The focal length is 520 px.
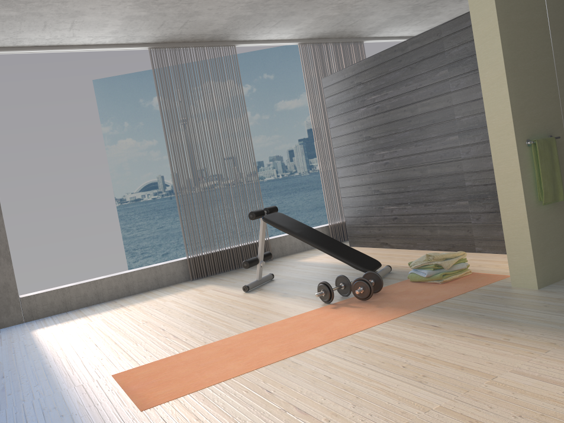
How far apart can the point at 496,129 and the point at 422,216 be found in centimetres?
207

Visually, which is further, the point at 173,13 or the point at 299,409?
the point at 173,13

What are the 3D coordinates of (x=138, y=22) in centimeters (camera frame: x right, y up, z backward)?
(-142, 187, -518)

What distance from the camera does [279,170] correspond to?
3574cm

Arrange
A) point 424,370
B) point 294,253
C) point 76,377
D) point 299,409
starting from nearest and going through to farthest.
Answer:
point 299,409, point 424,370, point 76,377, point 294,253

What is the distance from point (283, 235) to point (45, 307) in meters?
2.97

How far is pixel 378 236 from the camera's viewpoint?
615cm

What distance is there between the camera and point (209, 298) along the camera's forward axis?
496 cm

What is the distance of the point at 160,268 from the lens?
6036 mm

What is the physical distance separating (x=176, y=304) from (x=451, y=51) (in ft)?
11.3

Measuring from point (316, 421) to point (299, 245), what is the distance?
4.81 m

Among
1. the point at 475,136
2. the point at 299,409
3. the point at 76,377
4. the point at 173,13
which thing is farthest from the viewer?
the point at 173,13

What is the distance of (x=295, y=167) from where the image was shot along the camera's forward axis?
35.7 m

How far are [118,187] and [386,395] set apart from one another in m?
35.7

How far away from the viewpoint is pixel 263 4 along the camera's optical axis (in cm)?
529

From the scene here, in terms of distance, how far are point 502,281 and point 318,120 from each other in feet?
12.7

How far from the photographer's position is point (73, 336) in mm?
4360

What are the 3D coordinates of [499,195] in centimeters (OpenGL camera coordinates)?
(147, 11, -356)

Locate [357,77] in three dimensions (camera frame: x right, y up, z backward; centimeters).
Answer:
(85, 153, -596)

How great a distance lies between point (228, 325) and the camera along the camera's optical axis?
3.87 meters

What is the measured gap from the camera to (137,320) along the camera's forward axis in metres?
4.54

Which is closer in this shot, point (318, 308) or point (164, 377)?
point (164, 377)
